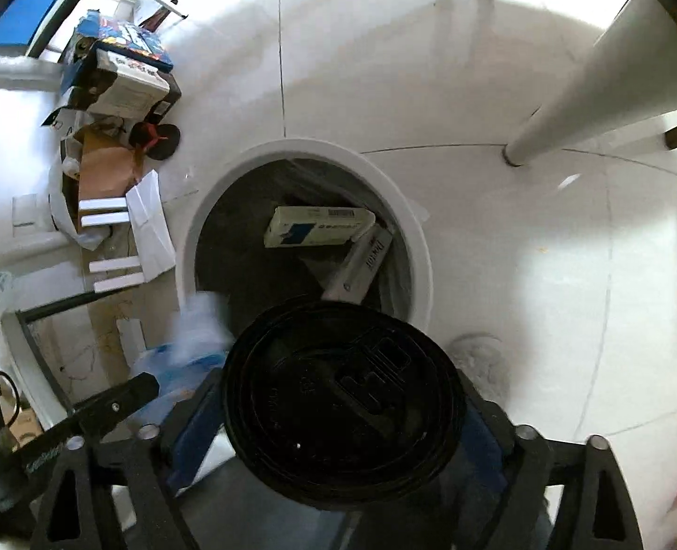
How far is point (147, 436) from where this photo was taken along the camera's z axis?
5.9 centimetres

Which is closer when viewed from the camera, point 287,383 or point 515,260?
point 287,383

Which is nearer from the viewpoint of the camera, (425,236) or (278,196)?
(278,196)

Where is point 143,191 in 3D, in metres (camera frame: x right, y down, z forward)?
(-0.484, -0.215, 0.579)

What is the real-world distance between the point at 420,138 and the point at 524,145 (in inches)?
6.68

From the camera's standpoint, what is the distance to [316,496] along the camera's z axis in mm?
76

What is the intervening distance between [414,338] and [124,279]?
2.320ft

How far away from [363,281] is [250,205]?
6.04 inches

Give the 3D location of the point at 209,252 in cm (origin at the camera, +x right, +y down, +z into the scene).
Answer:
(-13.9, -2.5, 29.1)

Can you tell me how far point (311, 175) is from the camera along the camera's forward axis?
0.850ft

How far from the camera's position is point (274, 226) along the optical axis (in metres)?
0.33

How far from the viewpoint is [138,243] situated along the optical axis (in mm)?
596

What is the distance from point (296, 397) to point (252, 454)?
0.089 feet

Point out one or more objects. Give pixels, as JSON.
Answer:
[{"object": "black round cup lid", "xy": [338, 401]}, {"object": "bag", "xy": [193, 331]}]

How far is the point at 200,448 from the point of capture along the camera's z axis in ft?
0.23

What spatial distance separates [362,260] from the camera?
0.35 m

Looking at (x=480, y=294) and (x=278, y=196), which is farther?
(x=480, y=294)

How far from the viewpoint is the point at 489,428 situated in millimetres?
70
